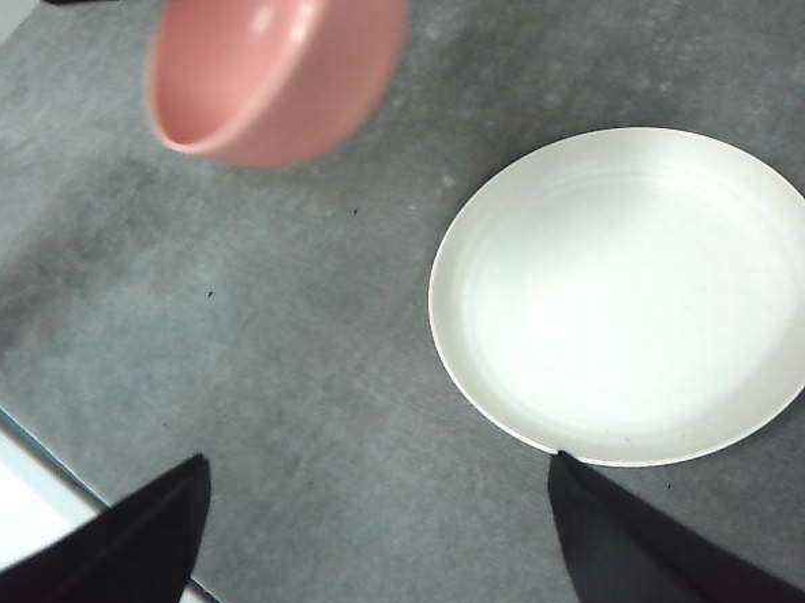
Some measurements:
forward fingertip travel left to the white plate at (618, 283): 0.228 meters
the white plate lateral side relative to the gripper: right
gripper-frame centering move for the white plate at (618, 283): right by 0.134 meters, down by 0.031 meters
